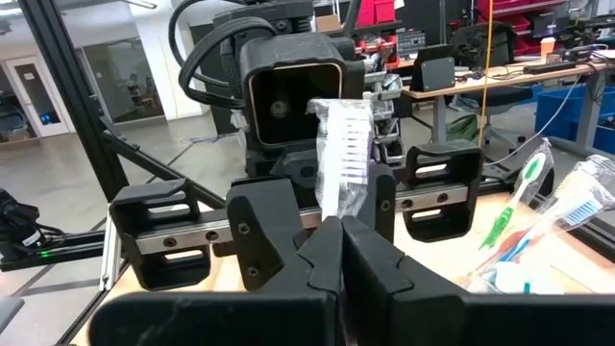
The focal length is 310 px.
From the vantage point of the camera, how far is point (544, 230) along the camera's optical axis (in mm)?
285

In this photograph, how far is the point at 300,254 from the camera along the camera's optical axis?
0.242 ft

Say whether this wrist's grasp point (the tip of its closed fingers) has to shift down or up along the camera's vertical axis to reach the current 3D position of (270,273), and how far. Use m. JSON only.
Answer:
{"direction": "down", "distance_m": 0.028}

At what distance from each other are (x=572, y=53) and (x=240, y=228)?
2.881m

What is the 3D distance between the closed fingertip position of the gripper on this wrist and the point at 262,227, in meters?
0.037

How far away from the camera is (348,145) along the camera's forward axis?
13.1 centimetres

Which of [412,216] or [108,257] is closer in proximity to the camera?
[412,216]

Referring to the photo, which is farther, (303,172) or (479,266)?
(479,266)

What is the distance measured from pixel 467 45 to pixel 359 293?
2.984 m

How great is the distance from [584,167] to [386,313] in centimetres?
31.5

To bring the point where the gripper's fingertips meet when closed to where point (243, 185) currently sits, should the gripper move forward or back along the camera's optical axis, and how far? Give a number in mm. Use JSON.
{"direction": "forward", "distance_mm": 29}

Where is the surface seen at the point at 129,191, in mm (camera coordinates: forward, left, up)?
(145, 85, -8)

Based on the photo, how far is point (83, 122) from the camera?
50.6 cm

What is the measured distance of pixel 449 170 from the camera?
17.1 cm

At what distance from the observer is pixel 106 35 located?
4.605 metres

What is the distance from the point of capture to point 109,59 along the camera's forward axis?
4.722 metres

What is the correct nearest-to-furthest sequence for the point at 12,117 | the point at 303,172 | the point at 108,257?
1. the point at 303,172
2. the point at 108,257
3. the point at 12,117

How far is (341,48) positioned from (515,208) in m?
0.293

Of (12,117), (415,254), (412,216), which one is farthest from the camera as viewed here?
(12,117)

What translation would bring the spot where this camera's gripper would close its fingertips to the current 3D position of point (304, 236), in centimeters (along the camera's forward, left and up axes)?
(2.0, 1.3, -0.8)

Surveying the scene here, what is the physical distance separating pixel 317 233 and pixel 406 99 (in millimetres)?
2199

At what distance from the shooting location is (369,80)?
2.024 metres

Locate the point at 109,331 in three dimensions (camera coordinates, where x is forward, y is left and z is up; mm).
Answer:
(36, 23, -18)

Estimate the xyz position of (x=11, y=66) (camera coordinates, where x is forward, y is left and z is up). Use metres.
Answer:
(4.299, 4.169, 1.500)

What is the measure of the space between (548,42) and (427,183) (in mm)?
2957

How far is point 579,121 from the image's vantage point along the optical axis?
2444 mm

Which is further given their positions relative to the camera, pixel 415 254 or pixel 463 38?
pixel 463 38
